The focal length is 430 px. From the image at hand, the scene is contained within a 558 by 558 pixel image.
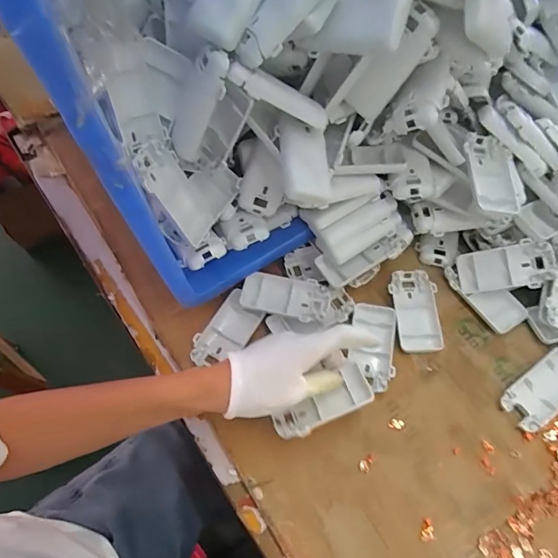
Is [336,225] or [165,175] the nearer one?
[165,175]

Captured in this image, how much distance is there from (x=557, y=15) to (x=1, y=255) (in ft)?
5.956

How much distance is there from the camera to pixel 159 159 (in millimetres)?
391

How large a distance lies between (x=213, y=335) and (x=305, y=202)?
0.585 ft

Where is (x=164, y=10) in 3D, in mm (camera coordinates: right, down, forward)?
(-97, -227, 378)

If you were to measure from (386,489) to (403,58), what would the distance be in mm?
384

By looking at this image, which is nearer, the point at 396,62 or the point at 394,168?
the point at 396,62

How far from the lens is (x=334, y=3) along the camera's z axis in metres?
0.337

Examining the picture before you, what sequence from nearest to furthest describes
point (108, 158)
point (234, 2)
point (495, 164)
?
point (108, 158) → point (234, 2) → point (495, 164)

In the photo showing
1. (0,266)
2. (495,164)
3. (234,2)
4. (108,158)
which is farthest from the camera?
(0,266)

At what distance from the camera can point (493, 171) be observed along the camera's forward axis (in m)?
0.450

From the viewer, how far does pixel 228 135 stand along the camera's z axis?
0.385 m

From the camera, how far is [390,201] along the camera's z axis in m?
0.468

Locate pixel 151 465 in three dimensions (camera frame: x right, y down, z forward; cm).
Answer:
(-15.8, 23.2, 52.5)

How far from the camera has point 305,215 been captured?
0.476 meters

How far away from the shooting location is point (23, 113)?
0.614m

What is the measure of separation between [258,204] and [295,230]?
0.056 meters

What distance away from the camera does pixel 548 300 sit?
1.439 feet

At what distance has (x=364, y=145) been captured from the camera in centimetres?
45.2

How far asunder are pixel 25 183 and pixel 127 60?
841mm

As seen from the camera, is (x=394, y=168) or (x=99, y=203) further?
(x=99, y=203)

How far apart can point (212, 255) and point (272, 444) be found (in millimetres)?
197

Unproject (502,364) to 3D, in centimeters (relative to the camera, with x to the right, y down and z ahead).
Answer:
(23.9, 9.2, 45.0)
